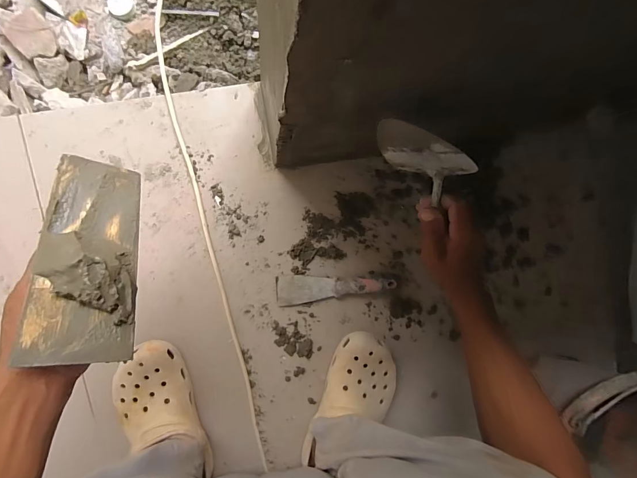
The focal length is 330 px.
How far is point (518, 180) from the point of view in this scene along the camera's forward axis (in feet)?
1.91

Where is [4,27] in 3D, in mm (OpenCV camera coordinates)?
(-500, -335, 505)

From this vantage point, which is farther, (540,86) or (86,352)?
(540,86)

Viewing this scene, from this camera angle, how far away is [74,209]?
274 mm

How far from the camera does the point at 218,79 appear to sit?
1.796 ft

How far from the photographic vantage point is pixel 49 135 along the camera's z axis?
470mm

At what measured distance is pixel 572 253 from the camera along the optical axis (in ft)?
1.98

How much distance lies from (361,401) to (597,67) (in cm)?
56.1

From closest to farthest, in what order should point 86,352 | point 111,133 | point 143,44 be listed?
point 86,352
point 111,133
point 143,44

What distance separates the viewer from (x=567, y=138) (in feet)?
1.74

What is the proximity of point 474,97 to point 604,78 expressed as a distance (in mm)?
165

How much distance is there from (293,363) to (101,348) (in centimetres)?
33.4

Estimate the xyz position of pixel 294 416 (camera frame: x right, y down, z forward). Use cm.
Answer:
(-4.2, 30.0, 53.8)

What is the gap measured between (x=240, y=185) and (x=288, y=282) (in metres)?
0.17

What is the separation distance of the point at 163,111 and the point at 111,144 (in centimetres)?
9.2

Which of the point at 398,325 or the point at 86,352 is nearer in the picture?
the point at 86,352

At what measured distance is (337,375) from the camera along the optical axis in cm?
50.1

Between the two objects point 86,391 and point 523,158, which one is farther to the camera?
point 523,158

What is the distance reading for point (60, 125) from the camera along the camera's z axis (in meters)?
0.47

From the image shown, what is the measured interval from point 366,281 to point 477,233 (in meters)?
0.21

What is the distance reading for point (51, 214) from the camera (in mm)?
262

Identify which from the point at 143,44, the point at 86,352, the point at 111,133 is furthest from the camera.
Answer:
the point at 143,44

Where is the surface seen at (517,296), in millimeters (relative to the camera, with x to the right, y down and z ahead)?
(340, 101, 590)
